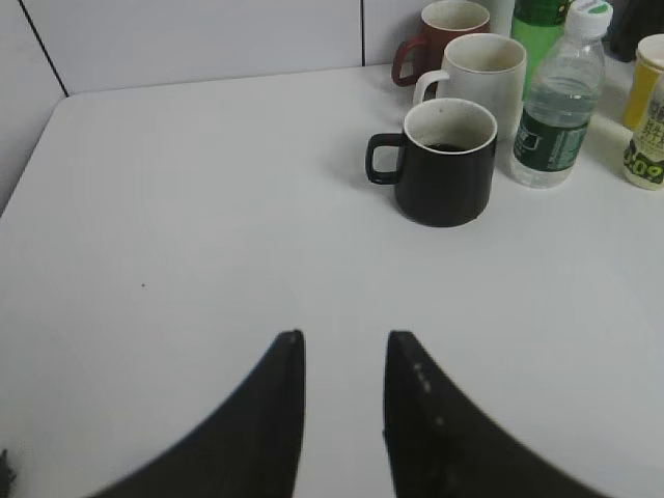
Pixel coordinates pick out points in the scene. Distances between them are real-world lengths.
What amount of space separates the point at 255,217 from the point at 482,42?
0.308 metres

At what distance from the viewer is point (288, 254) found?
46.0 cm

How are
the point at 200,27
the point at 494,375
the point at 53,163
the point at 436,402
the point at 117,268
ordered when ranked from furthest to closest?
the point at 200,27, the point at 53,163, the point at 117,268, the point at 494,375, the point at 436,402

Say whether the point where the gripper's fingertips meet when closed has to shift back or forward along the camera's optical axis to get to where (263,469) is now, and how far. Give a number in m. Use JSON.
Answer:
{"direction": "back", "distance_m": 0.054}

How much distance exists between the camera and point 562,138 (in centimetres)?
45.3

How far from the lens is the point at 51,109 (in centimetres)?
64.9

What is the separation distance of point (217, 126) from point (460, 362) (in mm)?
395

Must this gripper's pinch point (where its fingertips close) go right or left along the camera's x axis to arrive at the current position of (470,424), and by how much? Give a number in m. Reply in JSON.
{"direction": "right", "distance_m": 0.019}

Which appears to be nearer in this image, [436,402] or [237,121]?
[436,402]

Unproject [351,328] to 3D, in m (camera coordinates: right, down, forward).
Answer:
(0.015, 0.077, 0.403)

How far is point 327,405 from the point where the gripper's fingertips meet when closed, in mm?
258

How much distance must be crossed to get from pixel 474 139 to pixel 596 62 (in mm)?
112

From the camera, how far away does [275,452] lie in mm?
75

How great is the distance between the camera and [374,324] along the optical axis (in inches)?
15.92

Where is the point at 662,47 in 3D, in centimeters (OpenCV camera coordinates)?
(33.9, -18.9, 52.8)

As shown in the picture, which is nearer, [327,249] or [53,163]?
[327,249]

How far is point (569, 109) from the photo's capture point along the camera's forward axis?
1.428ft

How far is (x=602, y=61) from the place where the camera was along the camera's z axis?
429 mm

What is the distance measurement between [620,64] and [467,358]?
484 mm

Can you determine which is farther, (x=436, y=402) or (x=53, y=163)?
(x=53, y=163)

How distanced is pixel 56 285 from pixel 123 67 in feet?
1.085

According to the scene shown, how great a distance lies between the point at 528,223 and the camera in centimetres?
46.9

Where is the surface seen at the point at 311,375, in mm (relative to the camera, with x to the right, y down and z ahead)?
(-15, 106, 378)

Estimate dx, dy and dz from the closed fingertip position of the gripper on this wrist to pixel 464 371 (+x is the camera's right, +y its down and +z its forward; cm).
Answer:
(9.4, 7.0, 25.2)

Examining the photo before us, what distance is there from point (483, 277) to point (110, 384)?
30.5 centimetres

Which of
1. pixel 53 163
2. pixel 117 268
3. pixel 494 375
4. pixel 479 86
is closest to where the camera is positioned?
pixel 494 375

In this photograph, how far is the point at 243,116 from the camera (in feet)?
2.031
